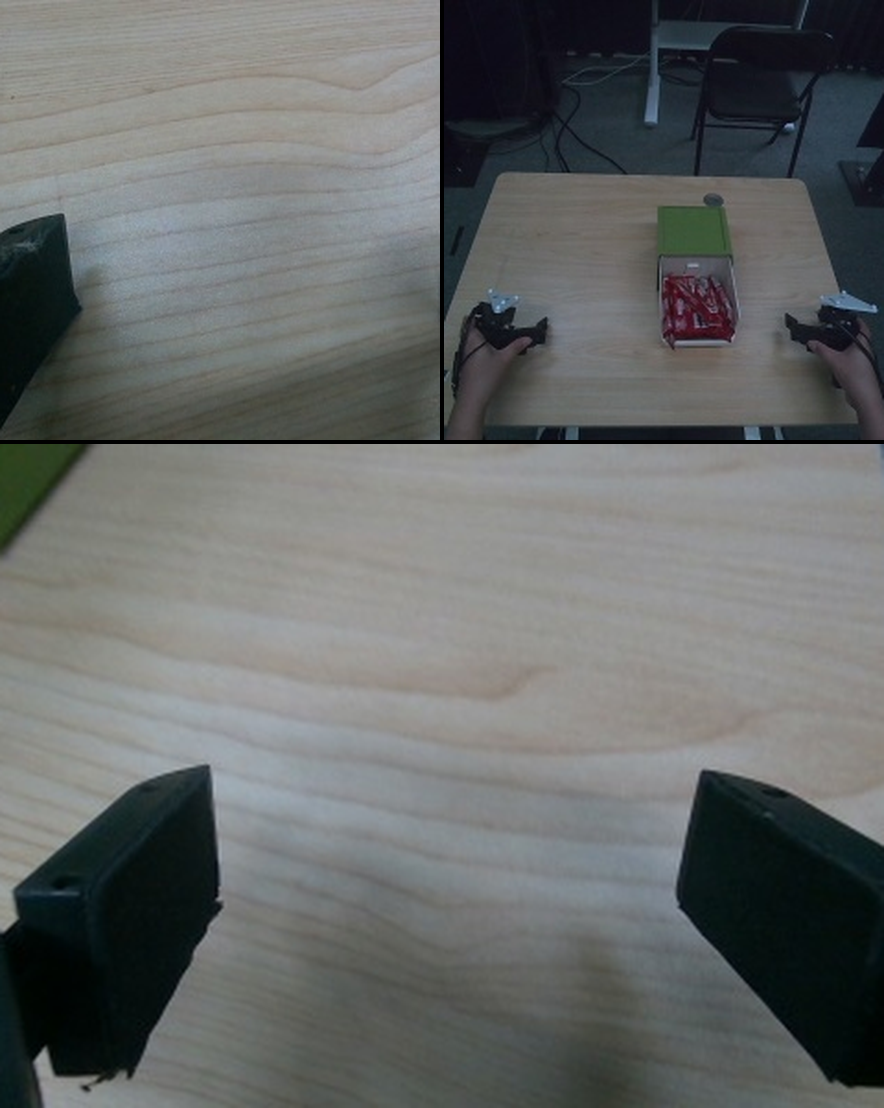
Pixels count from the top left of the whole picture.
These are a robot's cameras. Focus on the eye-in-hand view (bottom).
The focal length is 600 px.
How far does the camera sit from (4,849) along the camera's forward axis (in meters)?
0.12

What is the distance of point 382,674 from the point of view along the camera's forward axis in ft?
0.50

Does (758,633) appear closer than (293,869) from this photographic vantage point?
No

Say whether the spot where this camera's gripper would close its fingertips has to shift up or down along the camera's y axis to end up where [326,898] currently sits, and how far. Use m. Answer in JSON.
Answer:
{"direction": "down", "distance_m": 0.019}

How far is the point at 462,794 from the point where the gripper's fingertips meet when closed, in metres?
0.02

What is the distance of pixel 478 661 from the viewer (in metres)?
0.15

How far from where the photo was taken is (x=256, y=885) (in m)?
0.12

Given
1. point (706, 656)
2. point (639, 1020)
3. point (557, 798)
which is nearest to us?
point (639, 1020)

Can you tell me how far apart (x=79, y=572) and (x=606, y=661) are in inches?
5.99

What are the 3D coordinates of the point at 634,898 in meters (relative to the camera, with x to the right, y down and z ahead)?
(0.039, 0.025, 0.126)

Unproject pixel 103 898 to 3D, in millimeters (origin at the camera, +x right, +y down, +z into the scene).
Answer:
(-36, 13, 60)

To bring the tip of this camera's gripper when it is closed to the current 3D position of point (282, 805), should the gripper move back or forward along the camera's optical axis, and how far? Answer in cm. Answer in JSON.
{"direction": "forward", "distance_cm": 2.0}

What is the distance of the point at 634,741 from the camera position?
14.5 centimetres

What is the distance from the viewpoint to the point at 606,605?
0.17 metres

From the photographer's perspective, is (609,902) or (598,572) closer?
(609,902)

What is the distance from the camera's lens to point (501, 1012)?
0.11m

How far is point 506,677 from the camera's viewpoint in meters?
0.15

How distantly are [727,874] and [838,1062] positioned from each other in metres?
0.03

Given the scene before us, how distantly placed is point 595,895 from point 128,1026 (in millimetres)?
90

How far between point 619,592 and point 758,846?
0.10 m

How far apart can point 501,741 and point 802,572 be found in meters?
0.10

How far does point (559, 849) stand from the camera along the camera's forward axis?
0.13 metres

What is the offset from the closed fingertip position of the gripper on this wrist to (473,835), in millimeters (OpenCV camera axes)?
(8, 6, 19)

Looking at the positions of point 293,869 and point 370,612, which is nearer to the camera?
point 293,869

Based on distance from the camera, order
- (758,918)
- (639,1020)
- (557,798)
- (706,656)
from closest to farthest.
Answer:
(758,918)
(639,1020)
(557,798)
(706,656)

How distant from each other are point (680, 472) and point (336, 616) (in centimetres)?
12.1

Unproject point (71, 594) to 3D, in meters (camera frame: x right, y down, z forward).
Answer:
(-0.107, -0.052, 0.163)
